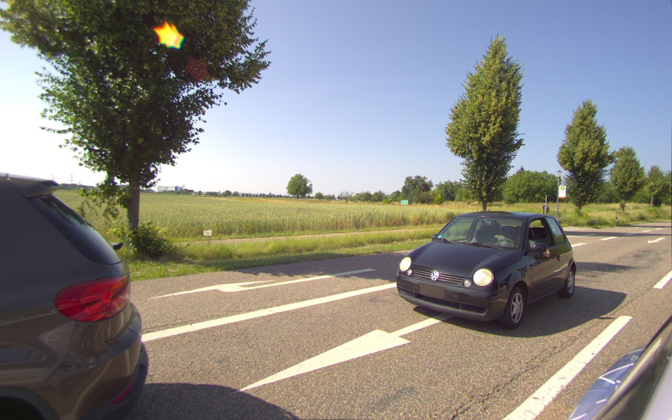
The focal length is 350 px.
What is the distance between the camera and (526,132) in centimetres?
1938

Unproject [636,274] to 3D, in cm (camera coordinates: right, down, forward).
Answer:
(692, 150, 789)

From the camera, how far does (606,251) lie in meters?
11.9

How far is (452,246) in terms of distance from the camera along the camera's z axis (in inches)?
198

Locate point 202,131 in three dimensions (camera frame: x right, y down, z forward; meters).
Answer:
(-3.90, -2.15, 10.49)

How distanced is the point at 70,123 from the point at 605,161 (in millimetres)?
39851

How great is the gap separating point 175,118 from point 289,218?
10.8m

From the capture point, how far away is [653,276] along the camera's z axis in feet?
25.0

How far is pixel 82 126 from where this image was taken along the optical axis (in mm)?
7840

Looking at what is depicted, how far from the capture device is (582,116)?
33.6 m

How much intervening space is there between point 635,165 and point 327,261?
55.1 metres

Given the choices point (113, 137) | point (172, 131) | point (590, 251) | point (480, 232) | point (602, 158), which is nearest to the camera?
point (480, 232)

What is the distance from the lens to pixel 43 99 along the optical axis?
819 centimetres

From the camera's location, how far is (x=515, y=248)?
4634mm

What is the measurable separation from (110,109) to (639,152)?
61177 millimetres

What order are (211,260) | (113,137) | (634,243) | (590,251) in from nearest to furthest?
(113,137) → (211,260) → (590,251) → (634,243)

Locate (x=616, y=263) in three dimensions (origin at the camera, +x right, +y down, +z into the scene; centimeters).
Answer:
(781, 150, 953)

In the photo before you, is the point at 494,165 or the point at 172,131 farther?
the point at 494,165

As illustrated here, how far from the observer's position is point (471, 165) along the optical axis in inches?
831

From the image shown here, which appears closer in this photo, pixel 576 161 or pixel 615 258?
pixel 615 258

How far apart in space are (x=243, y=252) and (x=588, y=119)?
3617 cm

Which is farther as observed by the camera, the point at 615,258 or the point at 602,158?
the point at 602,158

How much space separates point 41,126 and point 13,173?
26.3 ft
